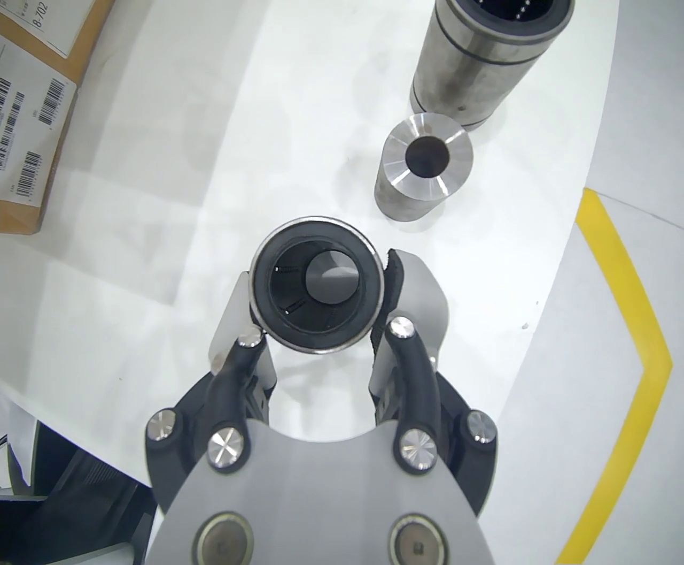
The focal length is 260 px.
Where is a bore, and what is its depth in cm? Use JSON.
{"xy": [422, 166], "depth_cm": 11.5}
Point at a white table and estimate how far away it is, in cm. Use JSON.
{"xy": [160, 226], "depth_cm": 17.6}
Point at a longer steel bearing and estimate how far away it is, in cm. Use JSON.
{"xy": [489, 54], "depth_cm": 9.0}
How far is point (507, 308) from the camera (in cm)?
14.8
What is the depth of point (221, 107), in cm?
16.9
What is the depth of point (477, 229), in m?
0.15
